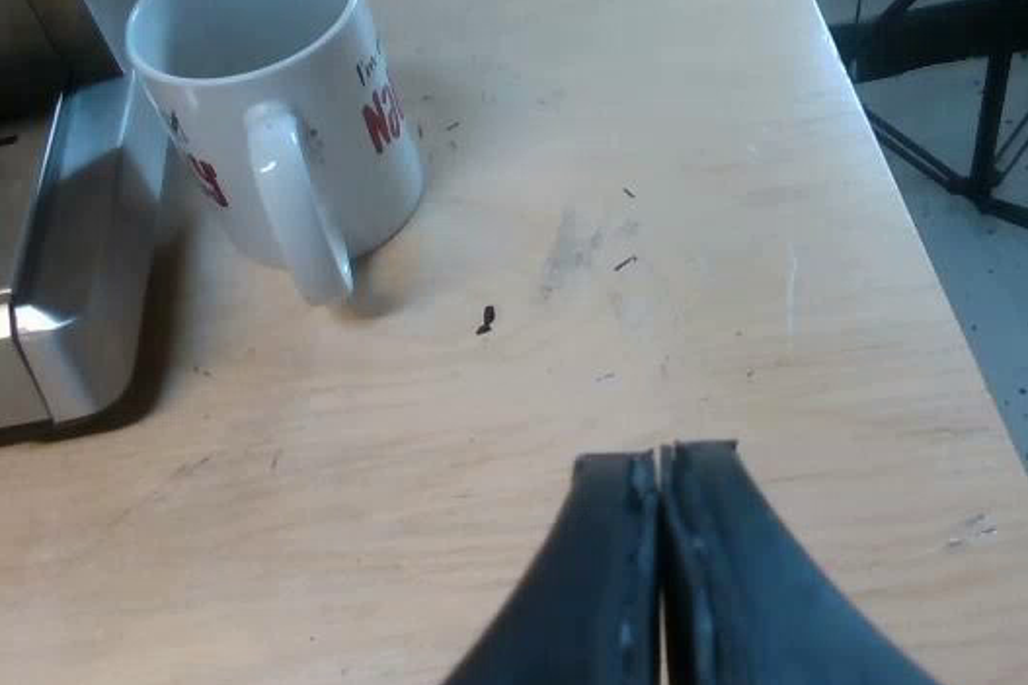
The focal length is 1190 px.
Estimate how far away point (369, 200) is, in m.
0.446
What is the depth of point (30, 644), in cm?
36.5
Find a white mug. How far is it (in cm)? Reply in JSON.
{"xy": [285, 178], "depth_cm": 38.1}
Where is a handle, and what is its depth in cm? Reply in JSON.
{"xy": [303, 227], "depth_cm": 38.8}
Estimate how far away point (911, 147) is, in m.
1.494
